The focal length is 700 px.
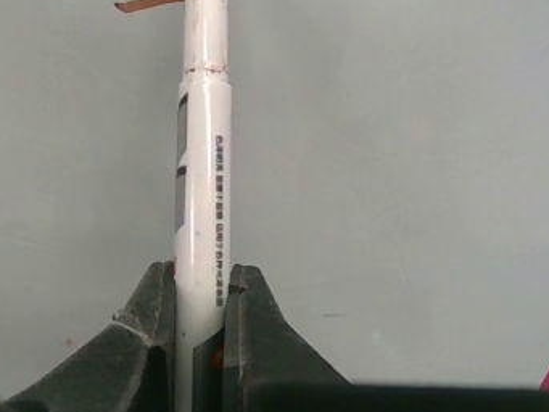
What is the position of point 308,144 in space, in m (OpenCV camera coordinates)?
(0.008, -0.016, 0.177)

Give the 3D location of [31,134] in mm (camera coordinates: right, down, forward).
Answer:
(-60, -18, 170)

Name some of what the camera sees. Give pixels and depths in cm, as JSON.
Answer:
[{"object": "white marker", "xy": [205, 113], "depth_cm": 12.4}, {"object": "board", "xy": [432, 127], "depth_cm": 17.7}]

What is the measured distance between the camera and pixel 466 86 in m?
0.169

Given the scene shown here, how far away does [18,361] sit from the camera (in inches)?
9.28

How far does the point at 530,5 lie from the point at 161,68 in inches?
3.27

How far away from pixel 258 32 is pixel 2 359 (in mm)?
151

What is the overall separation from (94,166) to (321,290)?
81 mm

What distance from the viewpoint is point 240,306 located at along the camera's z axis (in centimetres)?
11.0

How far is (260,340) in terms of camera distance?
96 mm

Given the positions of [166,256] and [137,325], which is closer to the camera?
[137,325]

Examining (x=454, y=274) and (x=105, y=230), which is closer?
(x=105, y=230)

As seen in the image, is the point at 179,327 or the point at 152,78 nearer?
the point at 179,327

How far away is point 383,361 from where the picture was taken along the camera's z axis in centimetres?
24.6

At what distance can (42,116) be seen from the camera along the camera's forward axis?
16.7 centimetres

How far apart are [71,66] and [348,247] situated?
0.094 meters

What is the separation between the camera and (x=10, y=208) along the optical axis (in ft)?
0.613

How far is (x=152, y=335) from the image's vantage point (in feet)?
0.319
